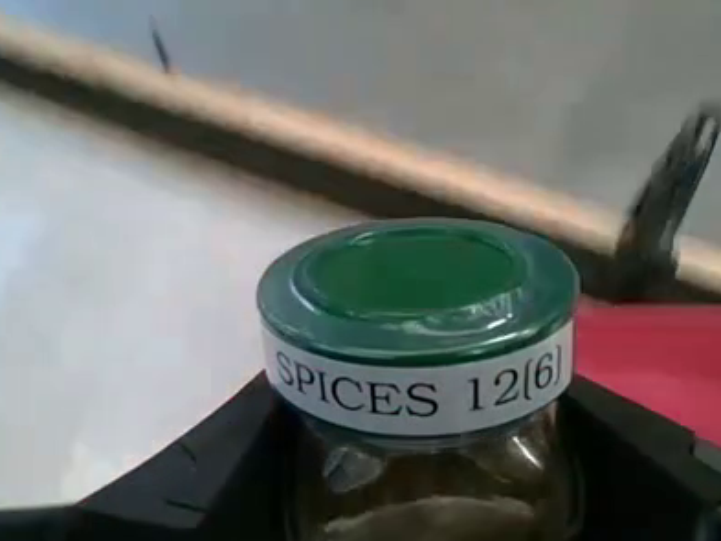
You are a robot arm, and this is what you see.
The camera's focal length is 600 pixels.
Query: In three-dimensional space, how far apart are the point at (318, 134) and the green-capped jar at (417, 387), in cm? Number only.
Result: 24.5
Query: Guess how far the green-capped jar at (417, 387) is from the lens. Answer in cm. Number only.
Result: 6.9
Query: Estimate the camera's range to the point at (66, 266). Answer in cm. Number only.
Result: 29.4
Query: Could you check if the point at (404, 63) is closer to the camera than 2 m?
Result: Yes
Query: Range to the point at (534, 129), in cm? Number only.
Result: 118.6
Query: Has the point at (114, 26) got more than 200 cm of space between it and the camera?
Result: No
